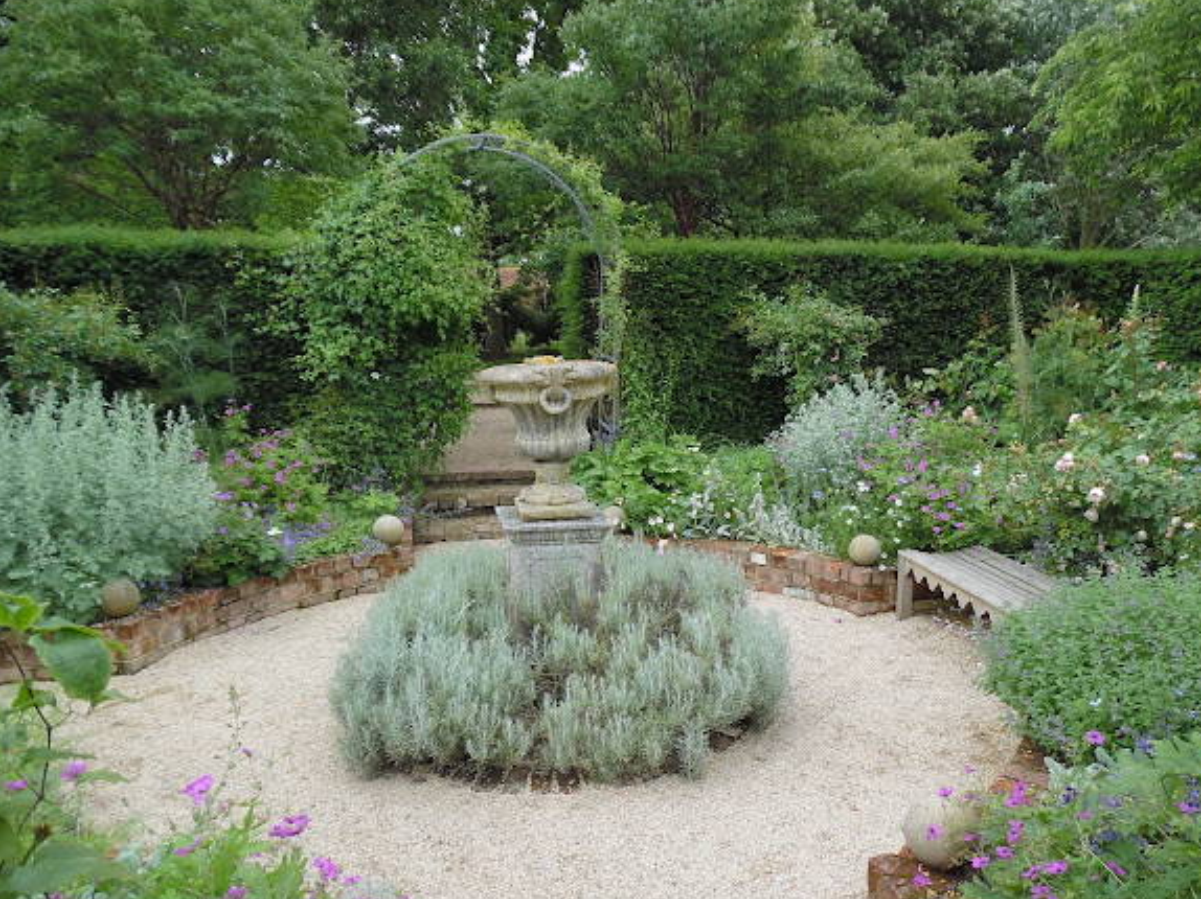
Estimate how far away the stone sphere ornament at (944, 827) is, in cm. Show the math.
Endpoints: (940, 793), (941, 870)
Physical size ~ 20.5 cm
Size in the image = sqrt((941 - 940)**2 + (870 - 793)**2) = 77 px
Focal length ~ 910 px
Depth = focal length * physical size / size in the image = 910 * 20.5 / 77 = 242.3 cm
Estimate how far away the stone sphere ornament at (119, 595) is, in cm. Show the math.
Endpoints: (121, 577), (121, 618)
Physical size ~ 20.0 cm
Size in the image = 618 - 577 = 41 px
Depth = focal length * physical size / size in the image = 910 * 20.0 / 41 = 443.9 cm
